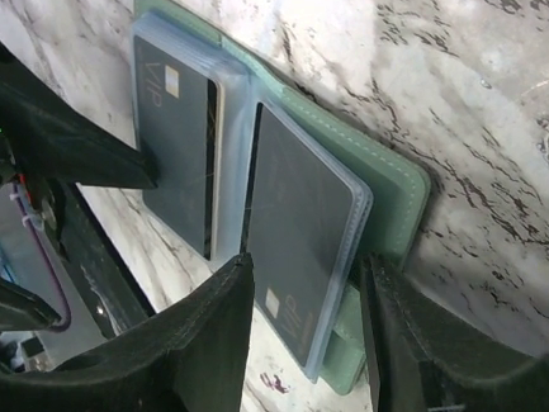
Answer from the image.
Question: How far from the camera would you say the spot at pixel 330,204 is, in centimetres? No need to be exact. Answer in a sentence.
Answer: The spot at pixel 330,204 appears at a camera distance of 14 cm.

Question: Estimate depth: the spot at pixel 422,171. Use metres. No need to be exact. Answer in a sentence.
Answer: The distance between the lens and the spot at pixel 422,171 is 0.13 m.

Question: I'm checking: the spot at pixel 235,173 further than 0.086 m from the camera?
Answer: Yes.

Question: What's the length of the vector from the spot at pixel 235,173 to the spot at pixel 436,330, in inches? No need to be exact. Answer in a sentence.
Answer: The 3D distance between the spot at pixel 235,173 and the spot at pixel 436,330 comes to 5 in.

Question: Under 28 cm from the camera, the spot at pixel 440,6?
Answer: Yes.

